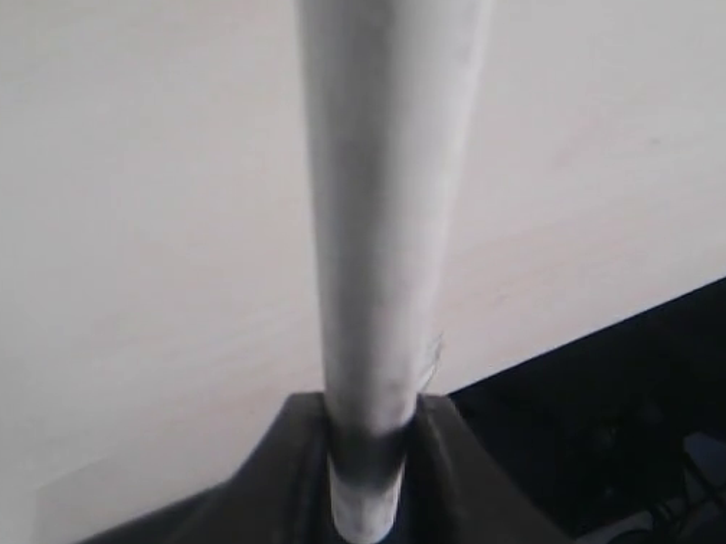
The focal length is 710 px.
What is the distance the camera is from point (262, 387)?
0.724 feet

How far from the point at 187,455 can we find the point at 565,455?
5.85 inches

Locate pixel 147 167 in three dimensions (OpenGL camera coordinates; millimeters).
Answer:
(-51, 25, -168)

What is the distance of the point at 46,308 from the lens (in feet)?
0.607

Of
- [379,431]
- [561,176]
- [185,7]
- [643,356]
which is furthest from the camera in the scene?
[643,356]

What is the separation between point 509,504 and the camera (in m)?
0.084

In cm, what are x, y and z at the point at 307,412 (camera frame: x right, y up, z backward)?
(-0.8, -2.1, -10.7)

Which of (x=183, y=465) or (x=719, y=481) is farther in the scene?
(x=719, y=481)

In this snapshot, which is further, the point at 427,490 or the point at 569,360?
the point at 569,360

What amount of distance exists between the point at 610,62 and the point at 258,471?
0.143 meters

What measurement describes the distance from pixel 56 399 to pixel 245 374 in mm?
53

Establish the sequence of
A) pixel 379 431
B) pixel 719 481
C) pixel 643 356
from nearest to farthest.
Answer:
pixel 379 431
pixel 643 356
pixel 719 481

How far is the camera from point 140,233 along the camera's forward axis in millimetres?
178

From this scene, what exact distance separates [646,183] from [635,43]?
0.046 meters

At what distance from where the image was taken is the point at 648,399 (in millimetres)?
277

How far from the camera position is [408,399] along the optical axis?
10.3 centimetres

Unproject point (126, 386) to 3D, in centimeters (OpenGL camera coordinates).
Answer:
(-6.8, -3.3, -20.7)

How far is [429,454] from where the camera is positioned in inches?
3.73

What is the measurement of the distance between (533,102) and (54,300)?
0.438 ft

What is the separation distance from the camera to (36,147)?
15.9 cm

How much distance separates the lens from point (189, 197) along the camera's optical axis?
17.5cm

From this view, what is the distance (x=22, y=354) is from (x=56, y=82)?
0.258 feet
